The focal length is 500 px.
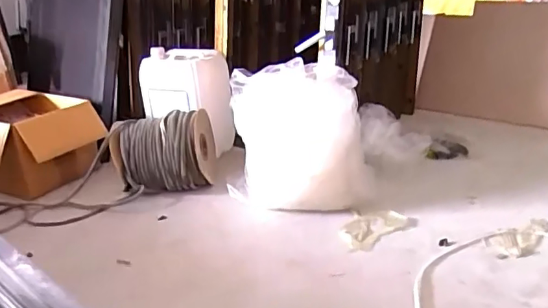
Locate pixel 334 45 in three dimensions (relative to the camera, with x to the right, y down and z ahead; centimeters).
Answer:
(20.7, -36.8, 169.4)

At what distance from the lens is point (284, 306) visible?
3.702ft

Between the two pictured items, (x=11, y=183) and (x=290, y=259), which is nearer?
(x=290, y=259)

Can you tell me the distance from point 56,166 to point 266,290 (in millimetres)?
992

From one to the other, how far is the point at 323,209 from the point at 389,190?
0.226 meters

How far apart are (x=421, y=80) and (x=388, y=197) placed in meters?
1.095

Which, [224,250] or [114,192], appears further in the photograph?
[114,192]

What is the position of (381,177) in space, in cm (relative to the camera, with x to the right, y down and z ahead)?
(33.8, 7.3, 157.8)

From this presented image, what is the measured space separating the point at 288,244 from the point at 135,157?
63.7 cm

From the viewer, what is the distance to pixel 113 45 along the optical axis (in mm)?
2099

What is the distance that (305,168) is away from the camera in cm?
150.2

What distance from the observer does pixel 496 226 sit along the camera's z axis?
4.428 ft

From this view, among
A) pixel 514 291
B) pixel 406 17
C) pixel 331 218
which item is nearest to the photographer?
pixel 514 291

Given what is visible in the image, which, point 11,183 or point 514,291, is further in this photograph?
point 11,183

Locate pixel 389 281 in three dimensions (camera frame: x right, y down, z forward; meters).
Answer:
(0.268, 0.295, 1.168)

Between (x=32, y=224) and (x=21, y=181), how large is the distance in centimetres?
26.9

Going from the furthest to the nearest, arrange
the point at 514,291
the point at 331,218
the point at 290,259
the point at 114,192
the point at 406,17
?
1. the point at 406,17
2. the point at 114,192
3. the point at 331,218
4. the point at 290,259
5. the point at 514,291

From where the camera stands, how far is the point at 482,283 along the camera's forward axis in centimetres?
114.0

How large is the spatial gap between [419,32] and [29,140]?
1680 mm

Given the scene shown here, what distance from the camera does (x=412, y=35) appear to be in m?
2.214

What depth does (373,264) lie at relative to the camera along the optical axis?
123.5 cm

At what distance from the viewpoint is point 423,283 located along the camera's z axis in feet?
3.790

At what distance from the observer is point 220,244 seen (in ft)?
4.287
